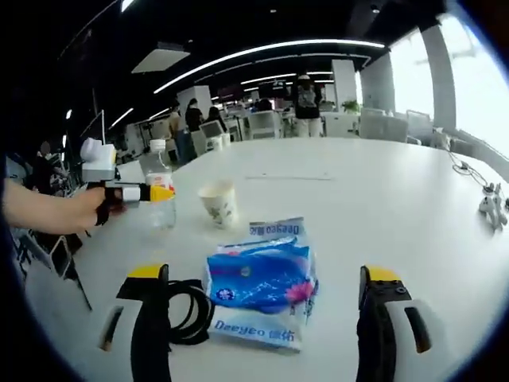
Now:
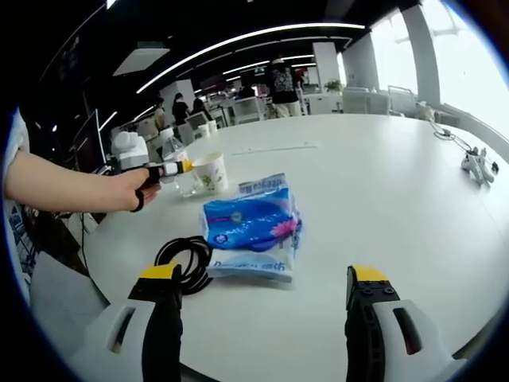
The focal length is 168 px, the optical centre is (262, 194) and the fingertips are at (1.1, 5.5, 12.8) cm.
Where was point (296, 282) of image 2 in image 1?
[306, 349]
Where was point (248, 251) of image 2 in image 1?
[255, 312]
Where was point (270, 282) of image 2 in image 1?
[277, 350]
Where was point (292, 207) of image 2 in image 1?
[310, 266]
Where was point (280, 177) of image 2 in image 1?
[298, 223]
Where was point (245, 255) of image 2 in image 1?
[251, 317]
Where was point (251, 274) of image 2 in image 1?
[258, 343]
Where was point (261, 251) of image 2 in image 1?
[269, 314]
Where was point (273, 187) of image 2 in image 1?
[289, 233]
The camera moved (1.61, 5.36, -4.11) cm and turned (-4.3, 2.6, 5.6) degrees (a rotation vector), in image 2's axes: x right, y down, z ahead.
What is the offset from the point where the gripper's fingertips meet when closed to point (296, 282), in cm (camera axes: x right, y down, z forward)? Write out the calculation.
In image 1: (306, 349)
Lens distortion: too large to triangulate
Depth by eye ≈ 17.5 cm
Right of the camera ≈ 3.9 cm
Down from the camera ≈ 10.3 cm
Offset = (right, down, depth) − fingertips = (3.9, 10.3, 17.5) − (1.1, 5.5, 12.8) = (2.8, 4.8, 4.7) cm
If I closed now, would that point be between the fingertips? no
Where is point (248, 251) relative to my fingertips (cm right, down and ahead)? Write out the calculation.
In image 1: (255, 312)
Lens distortion: too large to triangulate
Depth by eye ≈ 21.9 cm
Right of the camera ≈ -1.9 cm
Down from the camera ≈ 7.8 cm
Offset = (right, down, depth) − fingertips = (-1.9, 7.8, 21.9) − (1.1, 5.5, 12.8) = (-3.0, 2.3, 9.1) cm
If I closed now, would that point be between the fingertips? no
